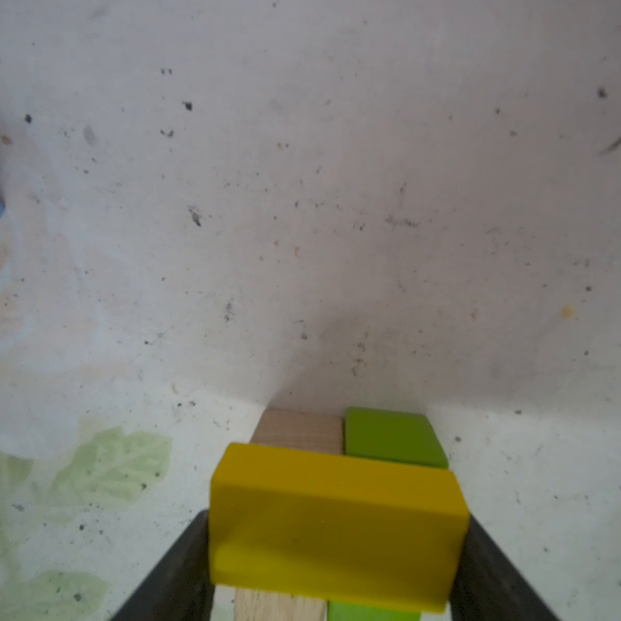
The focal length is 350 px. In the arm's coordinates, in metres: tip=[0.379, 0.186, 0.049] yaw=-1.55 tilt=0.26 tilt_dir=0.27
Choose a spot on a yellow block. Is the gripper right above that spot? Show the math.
Yellow block: at (329, 527)
Going straight down, the gripper lands at: (328, 527)
Gap right in the picture ~ 0.001 m
Gap up in the picture ~ 0.008 m
Picture right, in the arm's axes = (cos(yaw), sin(yaw)) = (cos(-1.55), sin(-1.55)) = (0.021, -1.000)
Picture up, in the arm's axes = (-sin(yaw), cos(yaw)) = (1.000, 0.021)
Move = gap right * picture right + gap up * picture up = 0.001 * (0.021, -1.000) + 0.008 * (1.000, 0.021) = (0.008, -0.001) m
Goal = tip + move = (0.379, 0.186) + (0.008, -0.001) = (0.387, 0.185) m
Length of the move = sqrt(0.008**2 + (-0.001)**2) = 0.008 m
Lined up (within 0.02 m)? 0.008 < 0.02, so yes
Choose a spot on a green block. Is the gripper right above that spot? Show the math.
Green block: at (391, 436)
Going straight down, the gripper lands at: (328, 527)
Gap right in the picture ~ 0.019 m
Gap up in the picture ~ 0.014 m
Picture right, in the arm's axes = (cos(yaw), sin(yaw)) = (cos(-1.55), sin(-1.55)) = (0.021, -1.000)
Picture up, in the arm's axes = (-sin(yaw), cos(yaw)) = (1.000, 0.021)
Move = gap right * picture right + gap up * picture up = 0.019 * (0.021, -1.000) + 0.014 * (1.000, 0.021) = (0.014, -0.019) m
Goal = tip + move = (0.379, 0.186) + (0.014, -0.019) = (0.393, 0.167) m
Length of the move = sqrt(0.014**2 + (-0.019)**2) = 0.024 m
Lined up (within 0.02 m)? 0.024 >= 0.02, so no
